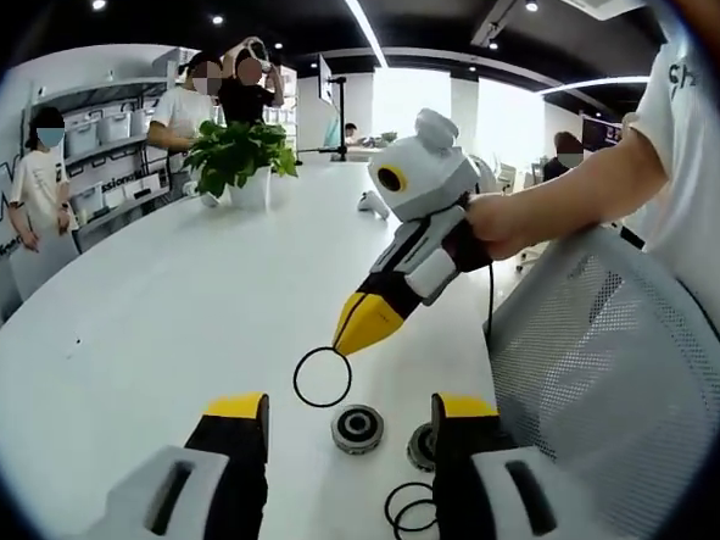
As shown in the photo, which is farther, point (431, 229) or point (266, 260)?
point (266, 260)

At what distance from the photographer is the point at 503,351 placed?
262 mm

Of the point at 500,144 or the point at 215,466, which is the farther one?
the point at 500,144

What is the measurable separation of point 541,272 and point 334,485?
300mm

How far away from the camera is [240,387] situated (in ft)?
0.711

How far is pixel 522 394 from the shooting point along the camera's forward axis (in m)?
0.204

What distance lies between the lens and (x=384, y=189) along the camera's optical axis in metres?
0.213

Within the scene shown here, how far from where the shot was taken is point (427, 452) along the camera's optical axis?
15.2 centimetres

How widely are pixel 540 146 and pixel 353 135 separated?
13.940 ft

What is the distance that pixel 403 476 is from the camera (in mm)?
150

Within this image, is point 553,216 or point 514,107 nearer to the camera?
point 553,216

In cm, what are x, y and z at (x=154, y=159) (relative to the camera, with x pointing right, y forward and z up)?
(-218.4, 188.9, 120.6)

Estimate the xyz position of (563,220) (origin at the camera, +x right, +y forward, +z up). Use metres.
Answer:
(0.201, 0.192, 0.051)

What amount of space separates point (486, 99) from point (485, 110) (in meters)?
0.284

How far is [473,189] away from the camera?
0.629 feet

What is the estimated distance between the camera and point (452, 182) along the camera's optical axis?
0.568 feet

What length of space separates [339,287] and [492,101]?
614.7cm
